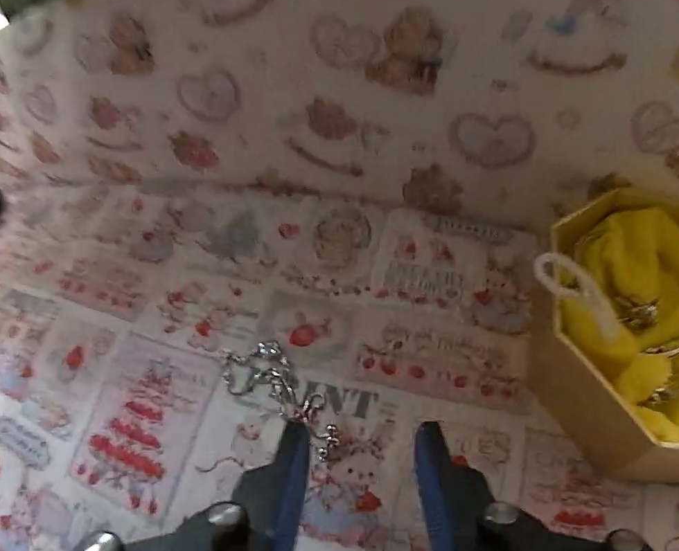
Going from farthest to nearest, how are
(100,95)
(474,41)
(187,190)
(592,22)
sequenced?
(187,190) > (100,95) > (474,41) > (592,22)

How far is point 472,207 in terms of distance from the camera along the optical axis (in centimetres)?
19.8

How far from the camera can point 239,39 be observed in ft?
0.52

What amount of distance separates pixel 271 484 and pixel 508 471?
92 mm

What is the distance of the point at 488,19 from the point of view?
12.4cm

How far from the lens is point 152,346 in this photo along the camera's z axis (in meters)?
0.17

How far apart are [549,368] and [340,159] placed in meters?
0.13

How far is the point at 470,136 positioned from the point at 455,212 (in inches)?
1.85

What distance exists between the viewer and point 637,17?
9.8cm

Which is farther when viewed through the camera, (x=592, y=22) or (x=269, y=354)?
(x=269, y=354)

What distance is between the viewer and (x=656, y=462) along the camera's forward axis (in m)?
0.10

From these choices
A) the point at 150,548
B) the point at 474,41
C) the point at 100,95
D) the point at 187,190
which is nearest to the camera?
the point at 150,548

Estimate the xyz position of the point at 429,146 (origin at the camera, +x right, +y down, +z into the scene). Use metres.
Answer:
(0.039, -0.058, 0.178)

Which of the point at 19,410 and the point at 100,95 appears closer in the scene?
the point at 19,410

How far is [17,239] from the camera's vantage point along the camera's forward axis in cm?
23.8

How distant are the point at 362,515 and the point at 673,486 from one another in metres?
0.12

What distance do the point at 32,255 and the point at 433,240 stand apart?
0.24 m

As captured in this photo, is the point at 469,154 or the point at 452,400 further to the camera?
the point at 469,154

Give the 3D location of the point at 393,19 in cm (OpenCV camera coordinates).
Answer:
(1.8, -9.5, 13.6)

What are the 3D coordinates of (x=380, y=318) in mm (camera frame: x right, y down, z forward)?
(17, 17, 173)

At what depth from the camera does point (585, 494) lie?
4.64 inches

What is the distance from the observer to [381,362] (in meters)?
0.16

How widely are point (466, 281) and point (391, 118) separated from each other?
0.256ft
